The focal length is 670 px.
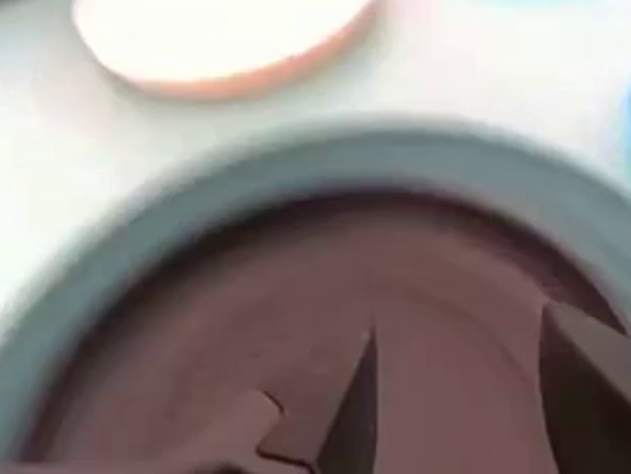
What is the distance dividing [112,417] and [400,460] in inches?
3.68

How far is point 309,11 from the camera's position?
1.355 feet

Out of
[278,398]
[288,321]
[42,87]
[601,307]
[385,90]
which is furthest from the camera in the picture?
[42,87]

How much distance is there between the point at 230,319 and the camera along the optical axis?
243mm

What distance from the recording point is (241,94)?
1.226 ft

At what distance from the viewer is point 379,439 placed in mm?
212

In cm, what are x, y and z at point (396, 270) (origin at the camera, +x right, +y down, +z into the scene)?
(3.0, 1.2, 24.5)

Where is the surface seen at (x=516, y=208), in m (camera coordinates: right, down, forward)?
(0.074, -0.011, 0.242)

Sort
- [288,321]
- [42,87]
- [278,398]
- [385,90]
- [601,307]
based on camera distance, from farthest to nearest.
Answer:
[42,87], [385,90], [288,321], [601,307], [278,398]

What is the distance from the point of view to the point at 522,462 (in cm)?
19.4

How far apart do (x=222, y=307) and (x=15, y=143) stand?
0.20 m

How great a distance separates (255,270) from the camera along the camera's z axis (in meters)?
0.25

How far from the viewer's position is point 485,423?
205mm

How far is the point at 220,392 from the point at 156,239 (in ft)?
0.22

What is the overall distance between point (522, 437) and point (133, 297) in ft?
0.47

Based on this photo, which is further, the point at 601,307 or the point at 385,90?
the point at 385,90

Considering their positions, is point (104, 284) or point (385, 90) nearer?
point (104, 284)

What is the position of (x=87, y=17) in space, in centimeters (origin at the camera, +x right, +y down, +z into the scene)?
(-14.3, -14.0, 44.9)

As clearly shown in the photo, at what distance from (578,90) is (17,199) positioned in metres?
0.28

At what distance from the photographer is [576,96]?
32.4cm

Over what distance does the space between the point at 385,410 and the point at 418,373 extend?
17 millimetres

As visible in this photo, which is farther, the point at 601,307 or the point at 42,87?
the point at 42,87

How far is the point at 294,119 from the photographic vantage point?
0.35 meters
